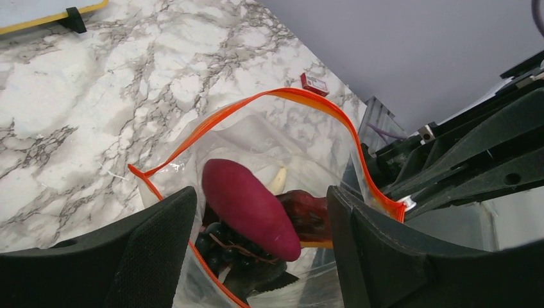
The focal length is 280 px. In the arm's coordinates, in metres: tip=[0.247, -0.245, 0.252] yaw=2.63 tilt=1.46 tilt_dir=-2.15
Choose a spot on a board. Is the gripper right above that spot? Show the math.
Board: at (23, 13)
Spot straight below the gripper: (159, 268)
Error right in the image ≈ -0.219 m
Error up in the image ≈ 0.255 m
Image right, in the arm's axes = (cos(yaw), sin(yaw)) = (cos(2.63), sin(2.63)) = (-0.872, 0.490)
Image up, in the arm's axes = (-sin(yaw), cos(yaw)) = (-0.490, -0.872)
Move = error right · image right + error up · image up = -0.219 · (-0.872, 0.490) + 0.255 · (-0.490, -0.872) = (0.066, -0.330) m
Goal = tip + move = (0.247, -0.245) + (0.066, -0.330) = (0.313, -0.575) m
Length of the move = √(0.066² + (-0.330)²) = 0.337 m
Lined up (within 0.02 m)? 0.337 ≥ 0.02, so no
